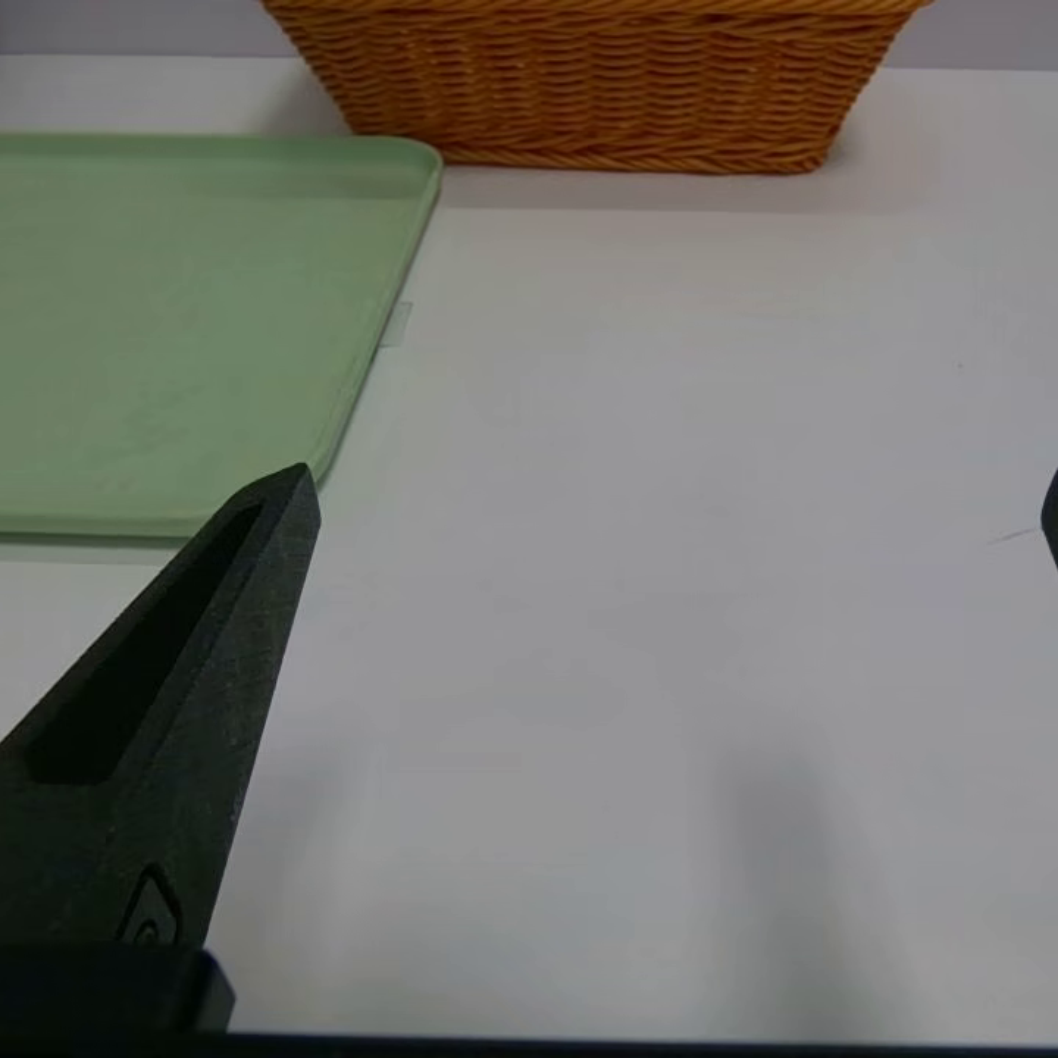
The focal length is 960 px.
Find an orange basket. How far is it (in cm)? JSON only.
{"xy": [663, 85], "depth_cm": 40.8}
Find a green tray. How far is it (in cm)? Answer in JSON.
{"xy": [3, 332], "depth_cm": 34.2}
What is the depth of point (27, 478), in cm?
28.4
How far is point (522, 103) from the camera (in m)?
0.42
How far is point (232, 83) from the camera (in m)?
0.55
